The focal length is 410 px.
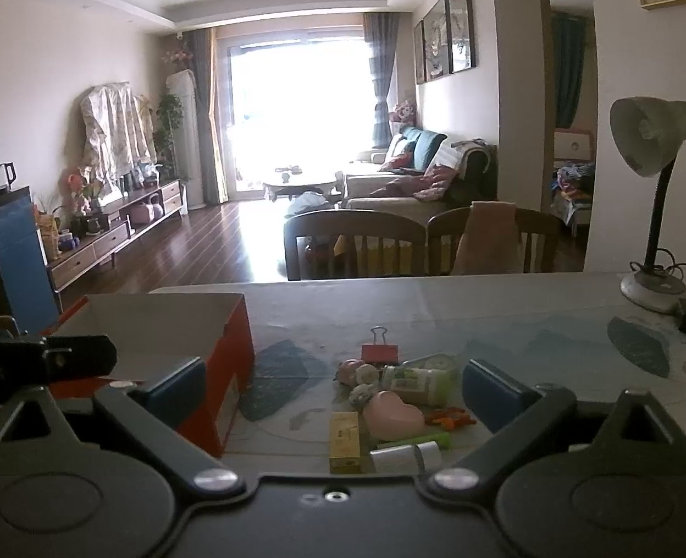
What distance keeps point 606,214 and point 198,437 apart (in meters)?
1.354

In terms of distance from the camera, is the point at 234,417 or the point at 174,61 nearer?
the point at 234,417

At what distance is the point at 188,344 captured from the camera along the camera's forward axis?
23.30 inches

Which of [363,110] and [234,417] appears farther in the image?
[363,110]

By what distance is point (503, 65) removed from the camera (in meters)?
1.950

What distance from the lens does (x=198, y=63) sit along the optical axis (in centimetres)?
439.1

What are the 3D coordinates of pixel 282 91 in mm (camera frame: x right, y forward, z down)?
(-768, 4786, -2369)

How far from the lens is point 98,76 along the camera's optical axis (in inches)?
119.20

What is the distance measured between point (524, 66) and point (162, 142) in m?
3.891

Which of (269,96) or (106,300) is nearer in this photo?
(106,300)

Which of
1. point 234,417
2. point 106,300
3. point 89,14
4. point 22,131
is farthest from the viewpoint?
point 89,14

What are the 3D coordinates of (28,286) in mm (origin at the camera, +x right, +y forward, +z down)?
(-1915, 1961, 60)

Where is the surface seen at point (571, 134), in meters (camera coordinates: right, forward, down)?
(3.116, 4.708, -1.938)

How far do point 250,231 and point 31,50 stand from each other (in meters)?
2.716

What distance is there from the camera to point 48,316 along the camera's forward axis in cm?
215.3

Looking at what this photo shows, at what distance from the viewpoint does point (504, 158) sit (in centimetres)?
216.1

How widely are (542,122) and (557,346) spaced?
1980 mm

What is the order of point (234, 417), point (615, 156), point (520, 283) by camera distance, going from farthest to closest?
point (615, 156) → point (520, 283) → point (234, 417)

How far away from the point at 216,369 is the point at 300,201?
2.547 metres

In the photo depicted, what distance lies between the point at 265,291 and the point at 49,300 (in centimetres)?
221.1

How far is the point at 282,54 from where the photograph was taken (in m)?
4.614

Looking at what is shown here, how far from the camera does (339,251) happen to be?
251.6cm

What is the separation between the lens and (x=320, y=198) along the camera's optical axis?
2.869 m
